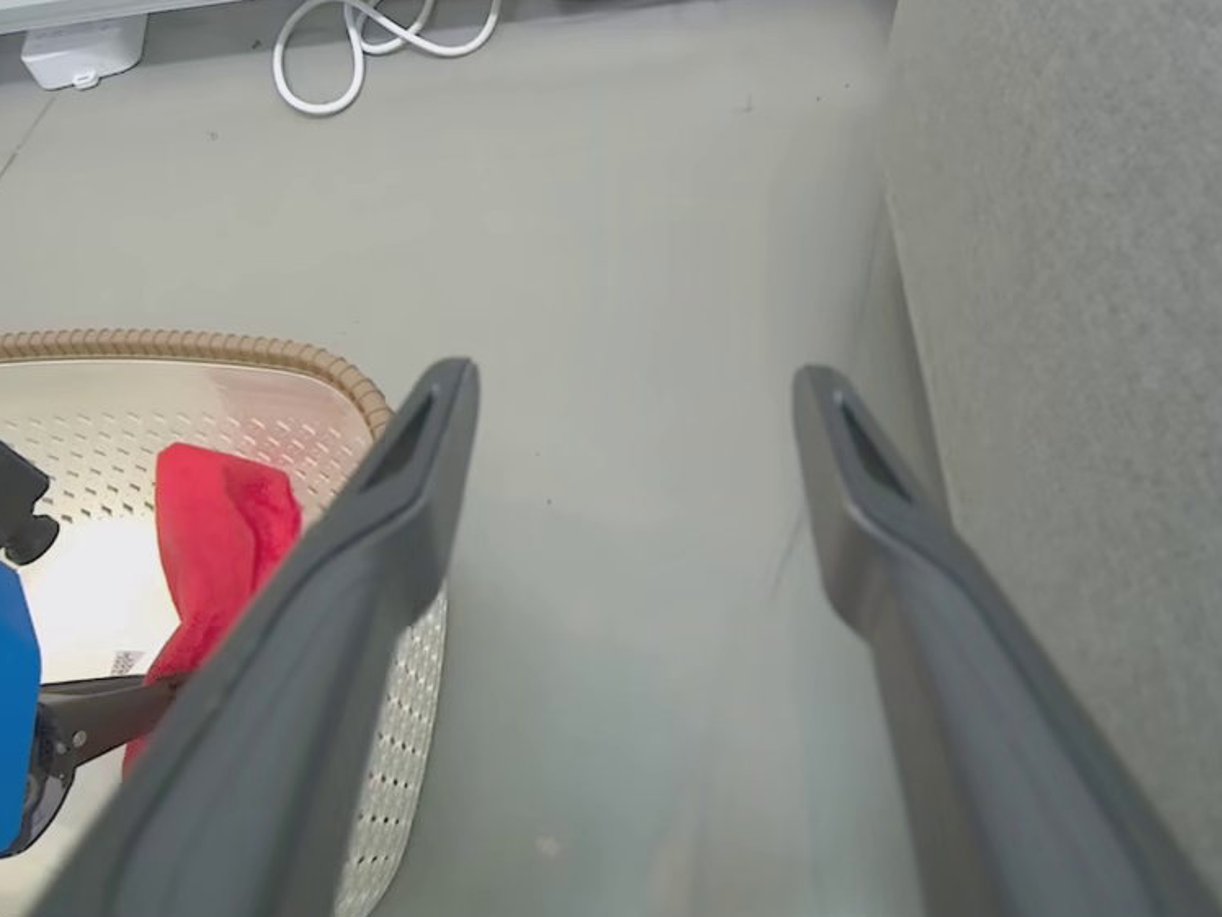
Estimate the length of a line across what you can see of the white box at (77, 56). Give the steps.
Actual size ≈ 9.7 cm
Edges: (25, 64), (142, 47)
Apparent size = sqrt((142 - 25)^2 + (64 - 47)^2) = 118 px
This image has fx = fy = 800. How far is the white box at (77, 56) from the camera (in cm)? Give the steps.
Depth = focal length * actual size / apparent size = 800 * 9.7 / 118 = 65.8 cm
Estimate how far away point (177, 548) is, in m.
0.335
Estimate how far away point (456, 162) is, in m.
0.593
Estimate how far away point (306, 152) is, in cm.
61.5
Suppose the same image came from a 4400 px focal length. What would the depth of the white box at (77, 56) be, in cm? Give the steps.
Depth = focal length * actual size / apparent size = 4400 * 9.7 / 118 = 361.7 cm
